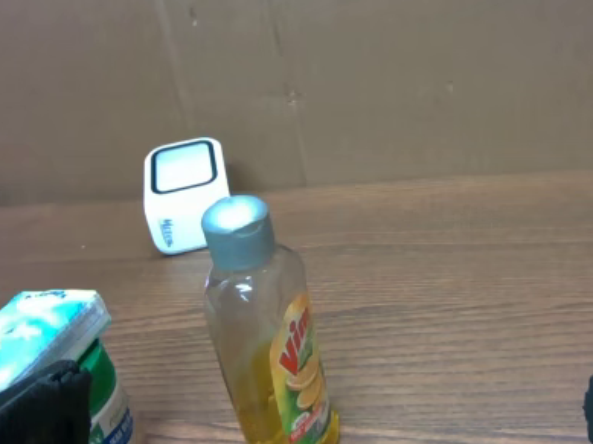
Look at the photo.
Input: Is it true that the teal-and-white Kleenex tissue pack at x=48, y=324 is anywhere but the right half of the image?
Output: yes
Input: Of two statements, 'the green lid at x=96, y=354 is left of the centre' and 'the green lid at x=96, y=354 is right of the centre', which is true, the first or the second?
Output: the first
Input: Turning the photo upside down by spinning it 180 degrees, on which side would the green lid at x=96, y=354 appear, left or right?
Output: right
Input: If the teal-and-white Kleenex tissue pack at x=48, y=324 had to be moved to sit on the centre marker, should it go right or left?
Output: right
